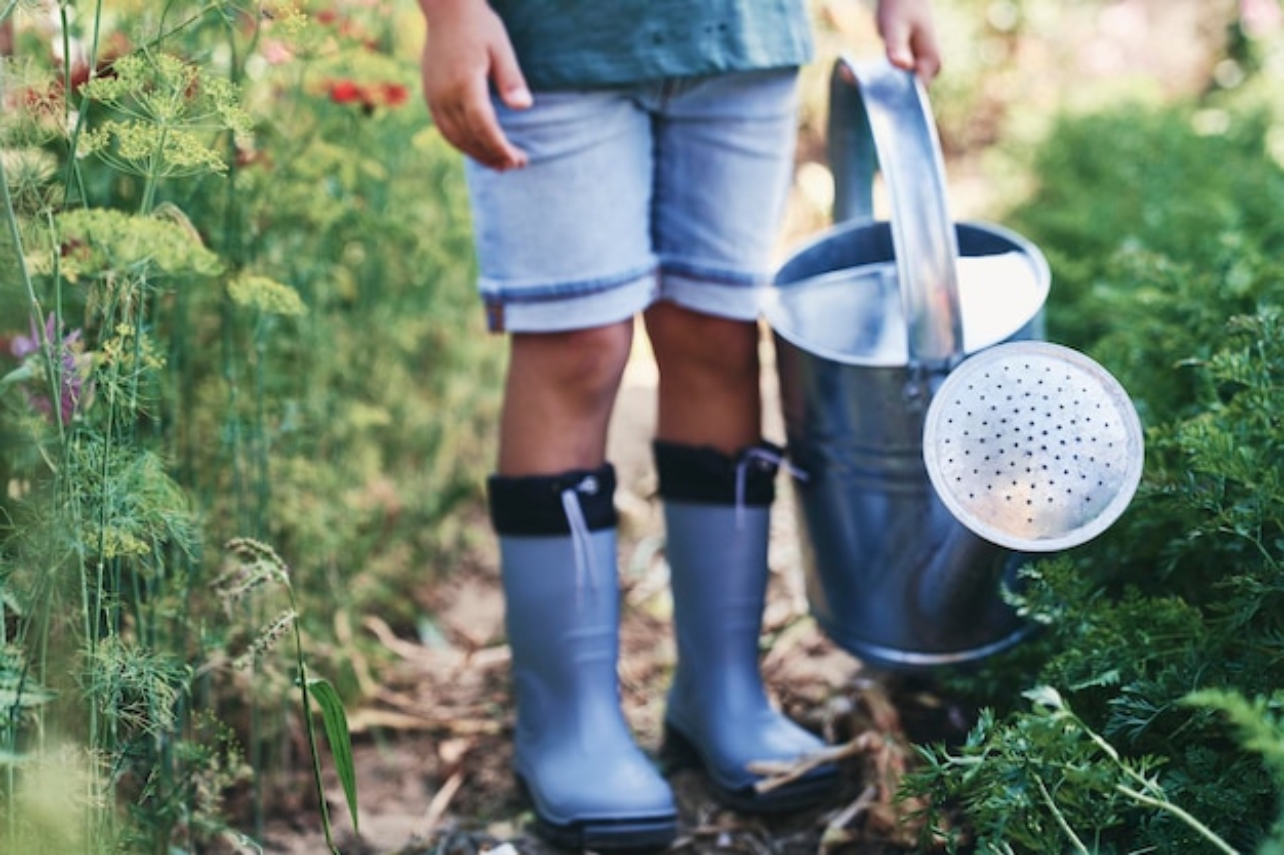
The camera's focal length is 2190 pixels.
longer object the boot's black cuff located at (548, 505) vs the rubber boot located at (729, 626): the rubber boot
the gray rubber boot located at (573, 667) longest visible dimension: 0.8 ft
